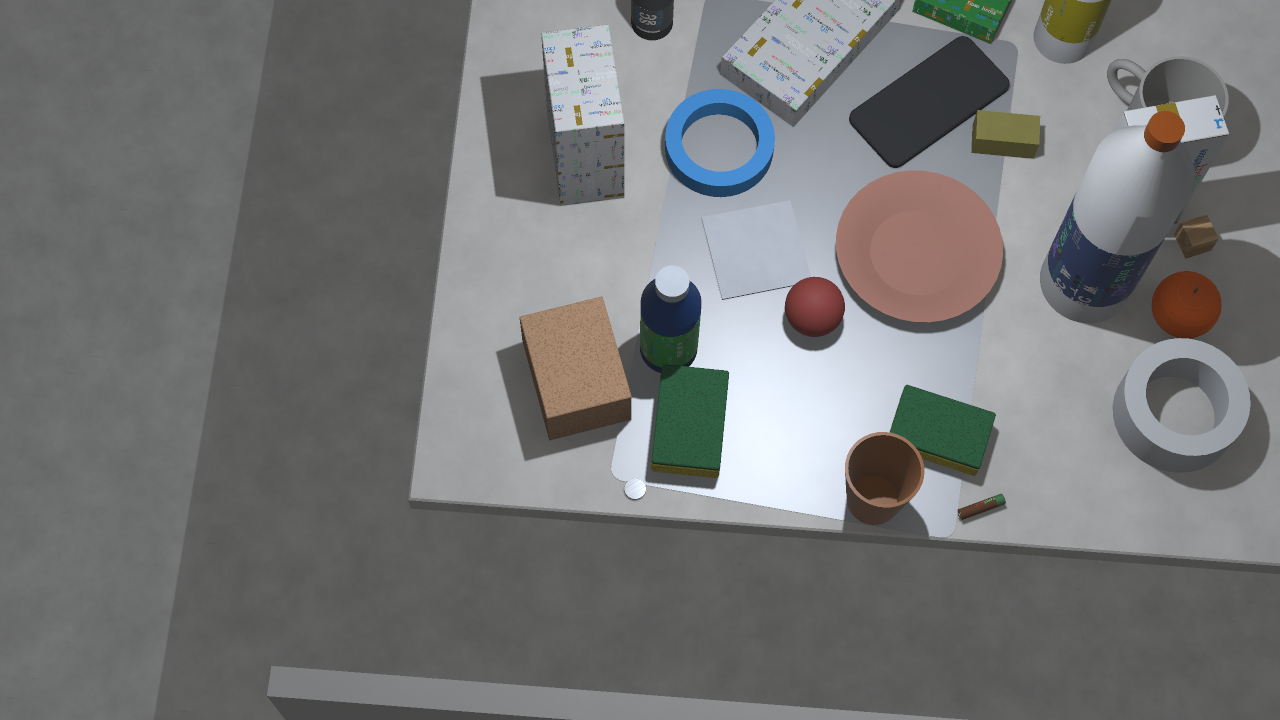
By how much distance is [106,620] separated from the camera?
2.645 meters

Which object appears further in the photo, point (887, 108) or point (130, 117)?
point (130, 117)

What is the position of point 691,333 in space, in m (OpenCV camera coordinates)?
(0.047, -0.024, 1.811)

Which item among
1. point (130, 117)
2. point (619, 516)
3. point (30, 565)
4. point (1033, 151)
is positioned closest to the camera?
point (619, 516)

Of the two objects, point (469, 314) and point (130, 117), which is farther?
point (130, 117)

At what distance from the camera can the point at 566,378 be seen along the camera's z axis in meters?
1.818

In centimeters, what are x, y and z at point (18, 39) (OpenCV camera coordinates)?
(-92.4, -47.7, 297.1)

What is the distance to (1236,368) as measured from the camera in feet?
6.040

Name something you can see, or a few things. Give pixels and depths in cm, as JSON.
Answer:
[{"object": "battery", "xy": [981, 506], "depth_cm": 182.9}, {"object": "box", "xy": [584, 114], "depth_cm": 181.5}]

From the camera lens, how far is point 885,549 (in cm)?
268.9

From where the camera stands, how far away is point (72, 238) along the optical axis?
285.1 centimetres

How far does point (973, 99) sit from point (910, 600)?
891 mm

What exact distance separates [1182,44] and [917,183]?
326mm

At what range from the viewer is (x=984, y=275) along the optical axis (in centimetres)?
190.8

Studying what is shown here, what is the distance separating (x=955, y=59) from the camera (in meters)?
2.005

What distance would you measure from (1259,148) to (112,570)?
61.73 inches

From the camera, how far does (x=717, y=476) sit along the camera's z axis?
1842 mm

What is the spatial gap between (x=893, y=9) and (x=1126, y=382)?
0.456 meters
